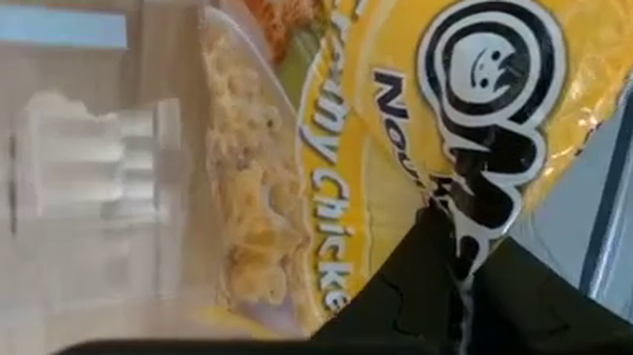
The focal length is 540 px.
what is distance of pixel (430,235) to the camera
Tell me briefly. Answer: The depth of pixel (430,235) is 87 millimeters.
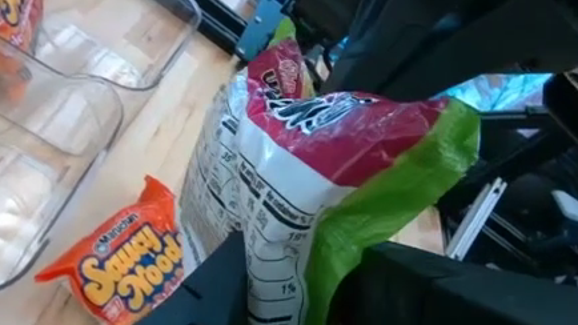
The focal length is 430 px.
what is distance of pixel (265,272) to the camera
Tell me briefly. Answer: The depth of pixel (265,272) is 84 millimeters.
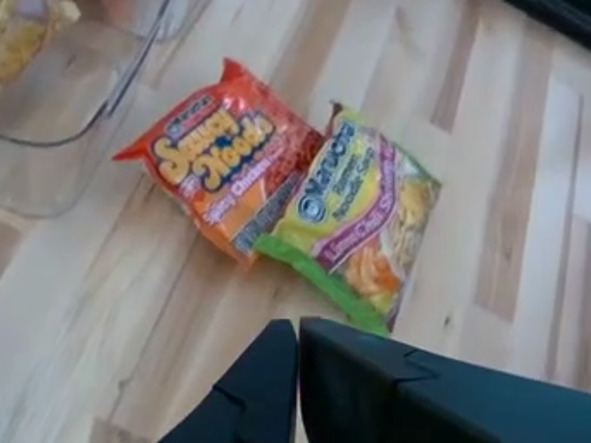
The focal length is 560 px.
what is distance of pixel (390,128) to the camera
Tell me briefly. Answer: The depth of pixel (390,128) is 504 millimeters.
